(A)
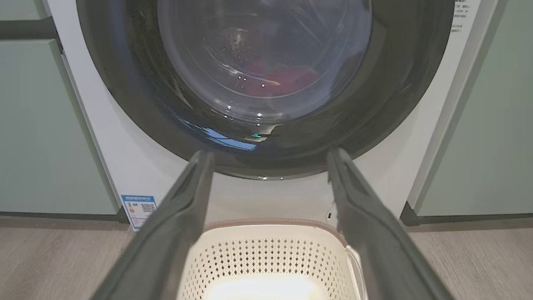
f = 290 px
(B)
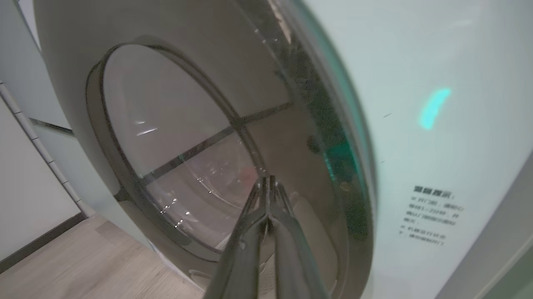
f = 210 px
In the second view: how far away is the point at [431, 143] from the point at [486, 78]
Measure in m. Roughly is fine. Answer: 0.04 m
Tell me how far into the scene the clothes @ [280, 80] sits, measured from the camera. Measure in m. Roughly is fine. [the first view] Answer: 0.46 m
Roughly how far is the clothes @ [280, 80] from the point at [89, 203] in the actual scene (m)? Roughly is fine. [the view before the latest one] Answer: 0.49 m
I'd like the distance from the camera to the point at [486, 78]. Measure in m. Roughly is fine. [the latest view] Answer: 0.08 m
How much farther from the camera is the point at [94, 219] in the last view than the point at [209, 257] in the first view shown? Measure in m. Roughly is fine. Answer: 0.36 m
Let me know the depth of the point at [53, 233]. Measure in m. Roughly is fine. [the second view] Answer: 0.84 m
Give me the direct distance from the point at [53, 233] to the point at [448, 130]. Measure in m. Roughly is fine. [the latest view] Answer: 1.32 m
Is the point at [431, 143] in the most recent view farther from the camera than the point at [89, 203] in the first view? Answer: No
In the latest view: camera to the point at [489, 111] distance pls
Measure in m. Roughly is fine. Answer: 0.09 m
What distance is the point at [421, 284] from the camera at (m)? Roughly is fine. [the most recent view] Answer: 0.15 m
